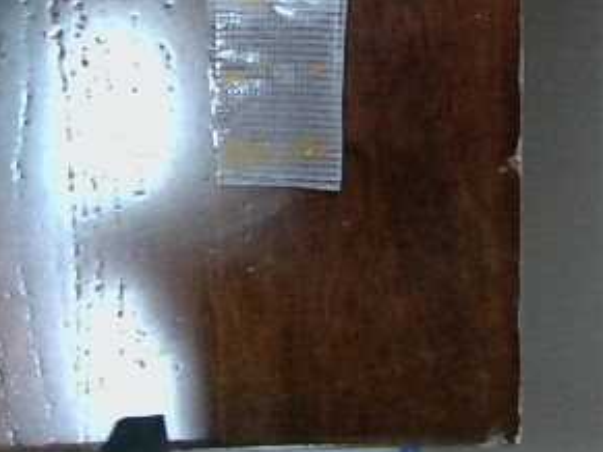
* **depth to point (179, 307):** 9.7 inches
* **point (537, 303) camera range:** 18.0 inches
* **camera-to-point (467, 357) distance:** 9.7 inches
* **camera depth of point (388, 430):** 10.0 inches
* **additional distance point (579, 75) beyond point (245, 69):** 7.6 inches
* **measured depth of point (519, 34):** 8.7 inches
